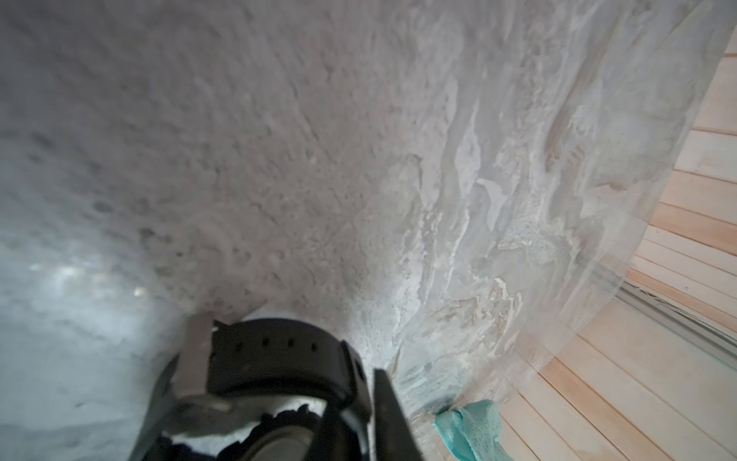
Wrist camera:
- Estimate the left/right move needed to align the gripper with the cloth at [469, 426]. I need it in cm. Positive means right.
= 11.4
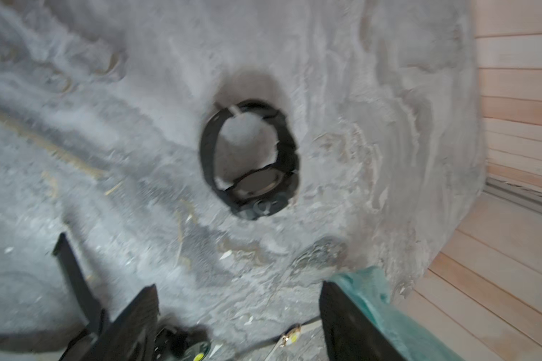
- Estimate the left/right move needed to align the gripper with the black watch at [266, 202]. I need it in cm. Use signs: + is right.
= 1.8
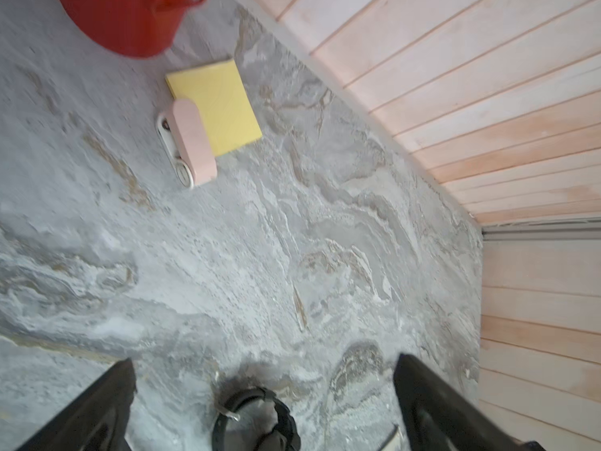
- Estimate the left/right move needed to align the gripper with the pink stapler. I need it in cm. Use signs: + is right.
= -6.7
